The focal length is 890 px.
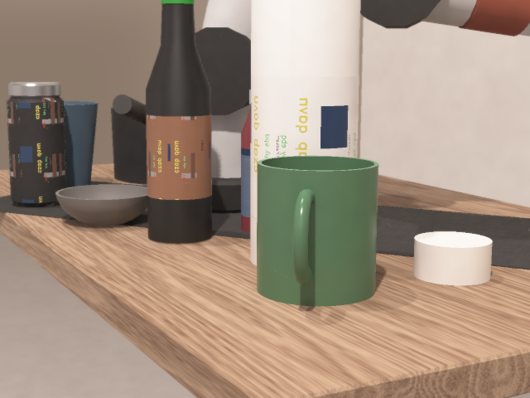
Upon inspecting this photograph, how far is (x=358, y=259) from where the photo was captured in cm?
62.3

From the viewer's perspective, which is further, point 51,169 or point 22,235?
point 51,169

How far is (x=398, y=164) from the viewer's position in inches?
59.10

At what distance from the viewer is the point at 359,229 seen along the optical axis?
0.619 meters

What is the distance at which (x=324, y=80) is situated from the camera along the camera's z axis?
27.00 inches

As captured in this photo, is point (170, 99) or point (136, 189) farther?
point (136, 189)

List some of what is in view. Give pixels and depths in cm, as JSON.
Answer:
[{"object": "jar", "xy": [36, 143], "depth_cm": 96.8}, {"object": "bottle", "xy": [179, 133], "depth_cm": 79.3}]

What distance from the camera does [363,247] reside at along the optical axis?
2.051ft

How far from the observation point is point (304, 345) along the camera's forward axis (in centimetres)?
53.7

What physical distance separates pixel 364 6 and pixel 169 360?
40.6cm

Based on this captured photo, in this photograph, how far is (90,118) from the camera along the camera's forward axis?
105.6cm

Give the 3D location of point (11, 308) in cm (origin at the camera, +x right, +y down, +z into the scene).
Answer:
(-98.2, 42.1, 344.1)

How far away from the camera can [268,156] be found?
2.312 ft

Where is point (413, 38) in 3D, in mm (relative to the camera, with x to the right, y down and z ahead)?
(241, -260, 1441)

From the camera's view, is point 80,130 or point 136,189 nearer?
point 136,189

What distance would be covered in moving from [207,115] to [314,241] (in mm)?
239

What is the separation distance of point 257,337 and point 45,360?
246.2 cm

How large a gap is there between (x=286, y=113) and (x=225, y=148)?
0.285 meters
